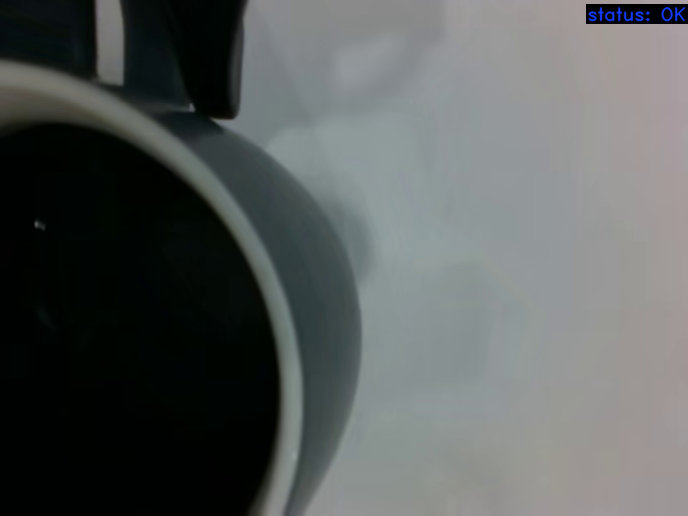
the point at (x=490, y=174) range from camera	17.6 cm.
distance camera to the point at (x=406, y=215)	17.7 cm.
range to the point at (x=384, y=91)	17.8 cm.
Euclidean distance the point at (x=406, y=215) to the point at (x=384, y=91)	3.4 cm.
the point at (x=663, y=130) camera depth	17.4 cm.
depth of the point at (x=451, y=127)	17.7 cm.
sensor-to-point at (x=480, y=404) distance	17.4 cm.
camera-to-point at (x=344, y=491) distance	17.6 cm.
